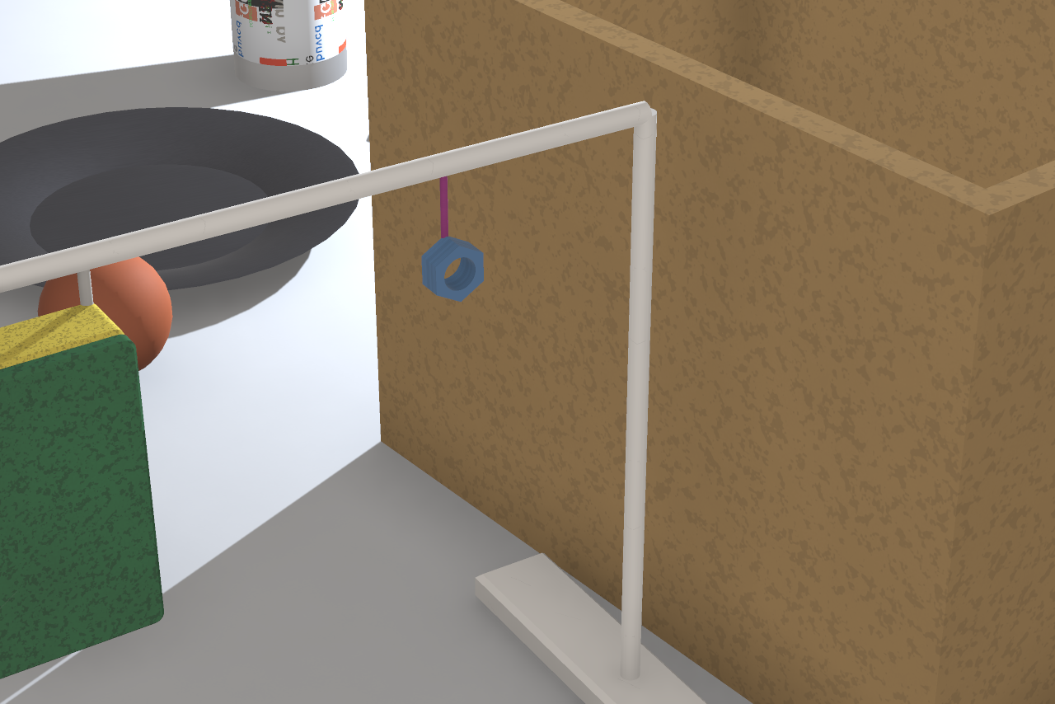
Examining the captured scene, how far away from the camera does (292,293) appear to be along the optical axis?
105.7 cm

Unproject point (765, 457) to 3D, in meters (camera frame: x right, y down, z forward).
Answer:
(0.078, 0.035, 0.747)

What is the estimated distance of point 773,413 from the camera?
0.737m

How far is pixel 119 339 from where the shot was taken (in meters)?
0.594

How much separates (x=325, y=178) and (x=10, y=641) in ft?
1.795

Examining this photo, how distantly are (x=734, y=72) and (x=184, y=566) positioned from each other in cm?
31.7

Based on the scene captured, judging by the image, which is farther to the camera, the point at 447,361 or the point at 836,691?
the point at 447,361

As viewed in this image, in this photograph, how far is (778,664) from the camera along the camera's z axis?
2.550 feet

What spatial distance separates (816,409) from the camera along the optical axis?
0.719m

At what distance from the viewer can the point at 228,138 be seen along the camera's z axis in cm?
117.9

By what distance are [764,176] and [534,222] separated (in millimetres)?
127

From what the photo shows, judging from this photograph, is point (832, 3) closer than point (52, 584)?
No

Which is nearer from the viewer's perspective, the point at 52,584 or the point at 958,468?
the point at 52,584

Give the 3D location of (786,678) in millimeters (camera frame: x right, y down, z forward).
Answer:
(88, 111, 776)

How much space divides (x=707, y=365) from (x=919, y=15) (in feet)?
0.697

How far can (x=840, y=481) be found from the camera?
0.721 m

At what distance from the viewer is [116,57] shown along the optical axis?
130.2cm
